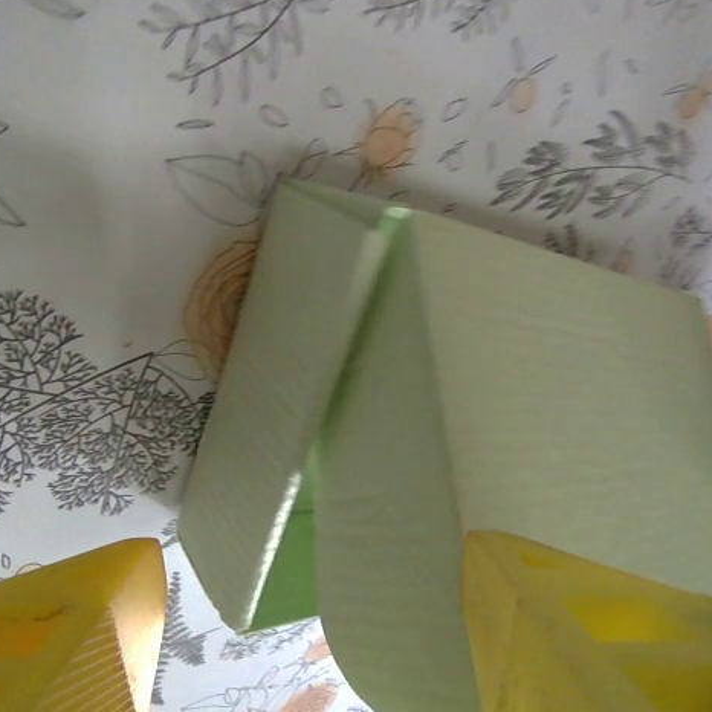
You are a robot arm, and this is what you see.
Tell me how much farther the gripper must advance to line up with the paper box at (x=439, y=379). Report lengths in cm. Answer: The forward distance from the fingertips along the gripper's axis to the paper box at (x=439, y=379) is 2.7 centimeters.
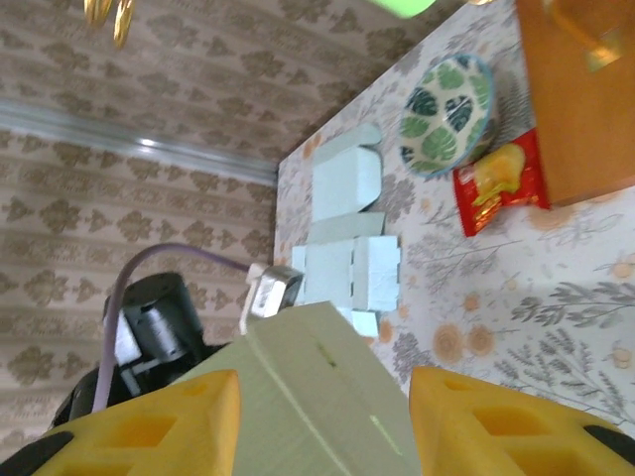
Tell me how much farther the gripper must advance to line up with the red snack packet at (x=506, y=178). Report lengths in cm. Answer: The forward distance from the fingertips along the gripper's axis to the red snack packet at (x=506, y=178) is 26.4 centimeters.
